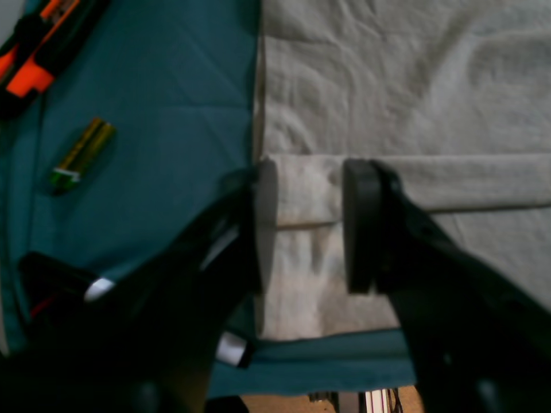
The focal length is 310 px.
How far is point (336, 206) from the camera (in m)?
0.217
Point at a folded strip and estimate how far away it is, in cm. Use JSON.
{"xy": [464, 183], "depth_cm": 22.9}
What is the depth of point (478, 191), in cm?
22.9
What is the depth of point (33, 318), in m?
0.182
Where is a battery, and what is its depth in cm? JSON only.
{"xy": [82, 155], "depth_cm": 20.1}
